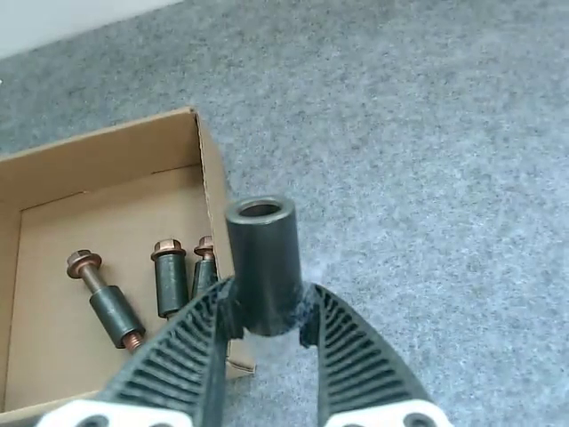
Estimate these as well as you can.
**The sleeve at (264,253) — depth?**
100 mm

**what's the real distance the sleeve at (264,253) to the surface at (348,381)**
35 mm

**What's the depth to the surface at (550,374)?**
197 mm

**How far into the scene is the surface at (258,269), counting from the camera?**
102 mm

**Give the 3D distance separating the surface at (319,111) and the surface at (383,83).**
50 mm

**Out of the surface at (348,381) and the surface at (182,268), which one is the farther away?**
the surface at (182,268)

